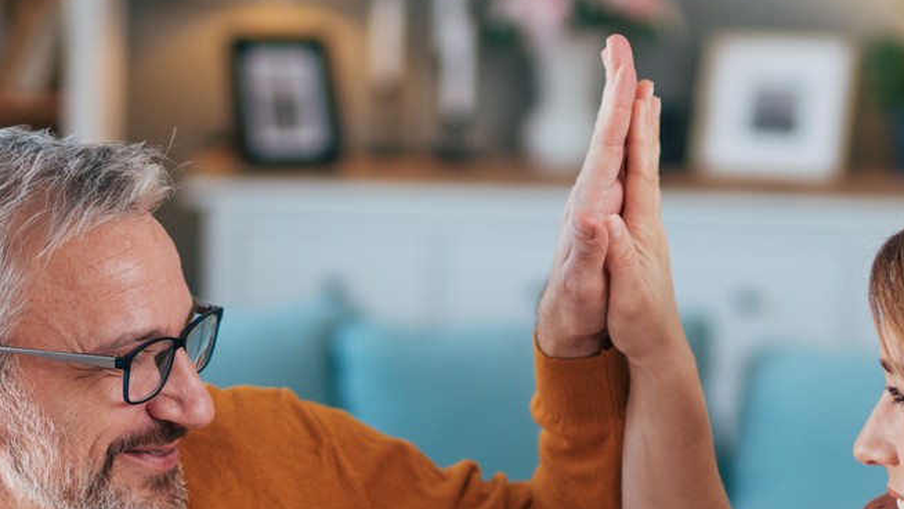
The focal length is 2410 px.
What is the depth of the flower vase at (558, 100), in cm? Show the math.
Endpoints: (579, 29), (552, 171)
Physical span ≈ 30.6 cm
Span in pixels = sqrt((579 - 552)^2 + (171 - 29)^2) = 145 px
Distance from the camera = focal length * physical span / span in pixels = 2410 * 30.6 / 145 = 508.6 cm
